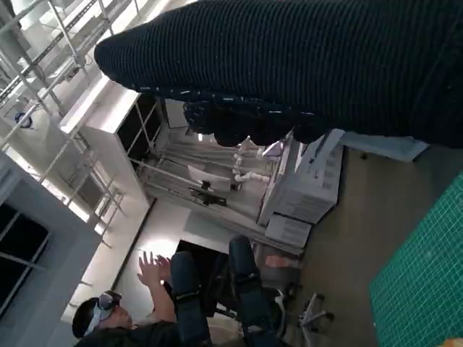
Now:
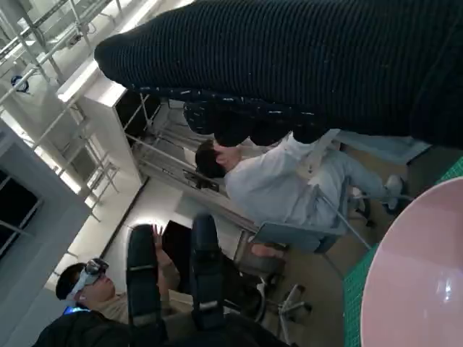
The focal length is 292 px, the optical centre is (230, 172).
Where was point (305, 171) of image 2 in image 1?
[311, 178]
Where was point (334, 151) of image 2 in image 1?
[338, 155]
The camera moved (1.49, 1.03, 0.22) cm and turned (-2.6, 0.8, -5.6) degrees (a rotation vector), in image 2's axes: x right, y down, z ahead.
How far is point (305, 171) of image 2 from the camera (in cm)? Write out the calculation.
Same point in image 1: (311, 178)
Lens distortion: small
Corrected for the turn = (311, 178) rotated by (2.6, -0.8, 5.6) degrees = (306, 172)
Shift in x = 306 - 305 = 1 px, too small to triangulate
Depth by eye ~ 146.0 cm
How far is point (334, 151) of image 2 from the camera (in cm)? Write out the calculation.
Same point in image 1: (338, 155)
Lens distortion: small
Corrected for the turn = (338, 155) rotated by (2.6, -0.8, 5.6) degrees = (335, 152)
Shift in x = 335 - 334 = 1 px, too small to triangulate
Depth by eye ~ 143.7 cm
